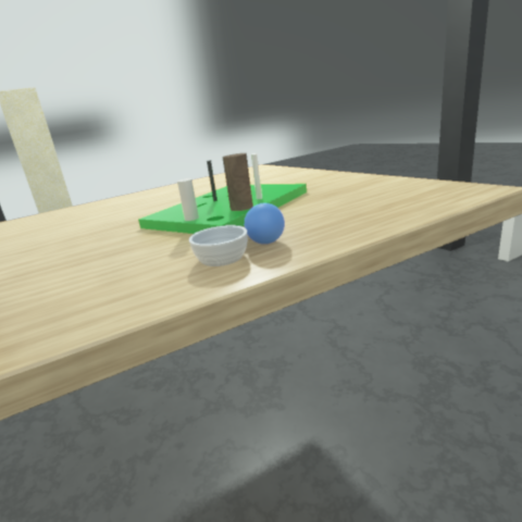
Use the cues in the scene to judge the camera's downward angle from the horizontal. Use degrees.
22°
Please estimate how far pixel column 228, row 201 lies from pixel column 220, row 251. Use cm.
16 cm
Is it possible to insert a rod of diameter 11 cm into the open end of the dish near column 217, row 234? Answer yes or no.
no
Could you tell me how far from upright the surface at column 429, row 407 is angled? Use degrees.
90°
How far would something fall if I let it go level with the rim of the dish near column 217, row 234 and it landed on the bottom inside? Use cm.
2 cm
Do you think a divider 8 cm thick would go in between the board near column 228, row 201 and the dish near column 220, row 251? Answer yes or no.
no
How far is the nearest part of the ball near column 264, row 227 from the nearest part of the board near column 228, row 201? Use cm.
4 cm
